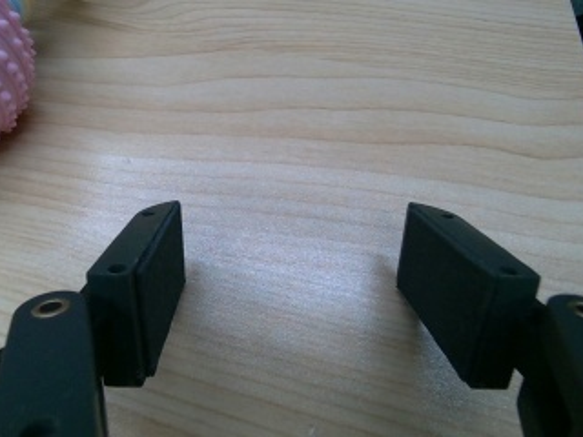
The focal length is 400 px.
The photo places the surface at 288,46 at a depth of 15.2cm.
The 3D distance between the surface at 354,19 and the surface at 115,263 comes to 14.4cm.
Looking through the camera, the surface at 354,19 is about 16.2cm away.
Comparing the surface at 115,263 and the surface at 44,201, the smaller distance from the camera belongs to the surface at 115,263.
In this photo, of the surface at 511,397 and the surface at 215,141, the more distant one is the surface at 215,141.
